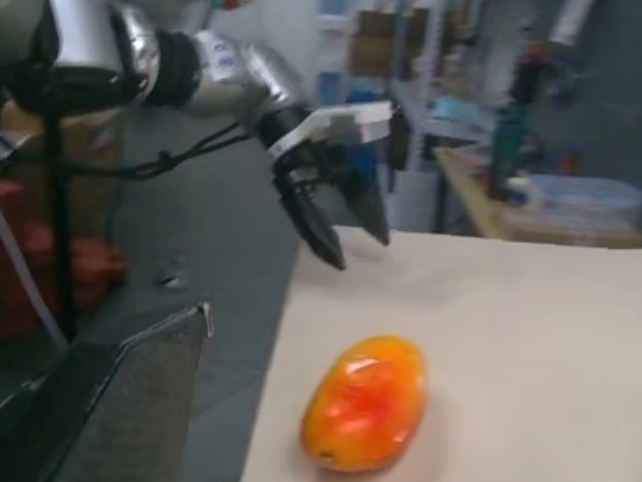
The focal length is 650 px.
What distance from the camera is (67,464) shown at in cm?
6.0

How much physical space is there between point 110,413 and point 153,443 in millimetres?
11

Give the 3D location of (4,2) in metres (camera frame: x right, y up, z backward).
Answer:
(-0.158, 0.119, -0.351)

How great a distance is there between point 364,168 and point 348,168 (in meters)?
0.014

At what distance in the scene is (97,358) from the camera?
0.073m

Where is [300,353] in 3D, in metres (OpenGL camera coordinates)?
(-0.014, -0.077, -0.444)

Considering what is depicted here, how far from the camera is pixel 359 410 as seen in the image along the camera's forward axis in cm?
31.2

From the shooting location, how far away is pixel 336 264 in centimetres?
52.9

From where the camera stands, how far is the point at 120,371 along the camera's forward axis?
71 millimetres

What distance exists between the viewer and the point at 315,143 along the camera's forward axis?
0.499m

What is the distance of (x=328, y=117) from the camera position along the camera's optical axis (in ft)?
1.625

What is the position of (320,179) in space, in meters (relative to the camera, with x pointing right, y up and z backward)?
(0.000, 0.047, -0.509)

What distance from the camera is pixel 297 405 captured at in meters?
0.392

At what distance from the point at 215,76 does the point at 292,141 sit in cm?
7.0

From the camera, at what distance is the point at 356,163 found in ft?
1.684
